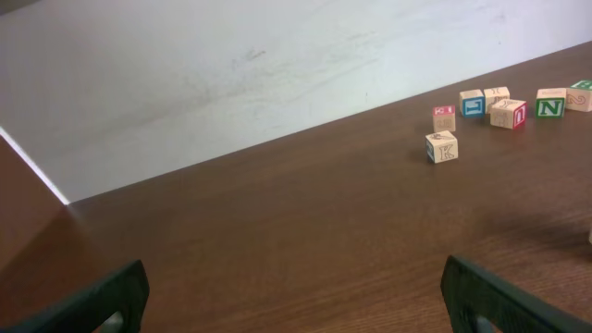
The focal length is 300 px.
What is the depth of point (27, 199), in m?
0.600
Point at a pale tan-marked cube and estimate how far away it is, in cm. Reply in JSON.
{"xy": [496, 93], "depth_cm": 45.0}
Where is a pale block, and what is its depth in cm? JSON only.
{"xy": [578, 101], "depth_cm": 39.9}
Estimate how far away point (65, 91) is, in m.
0.561
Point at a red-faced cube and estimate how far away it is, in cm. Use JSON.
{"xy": [509, 110], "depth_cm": 40.3}
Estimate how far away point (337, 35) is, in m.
0.543
